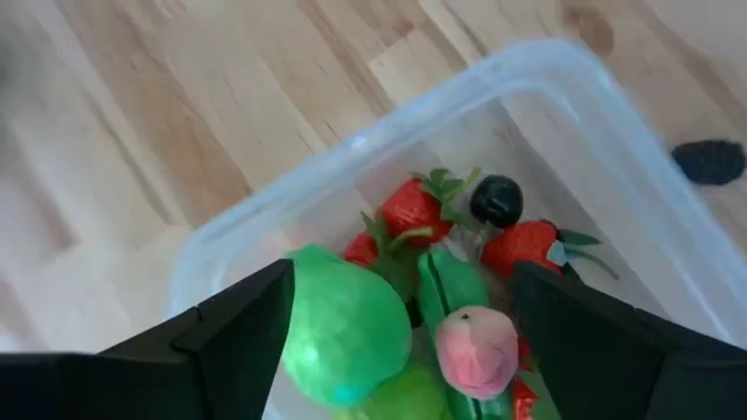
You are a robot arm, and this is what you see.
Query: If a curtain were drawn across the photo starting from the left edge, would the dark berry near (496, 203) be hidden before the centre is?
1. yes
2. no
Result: 2. no
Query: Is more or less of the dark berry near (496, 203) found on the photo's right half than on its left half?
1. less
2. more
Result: 2. more
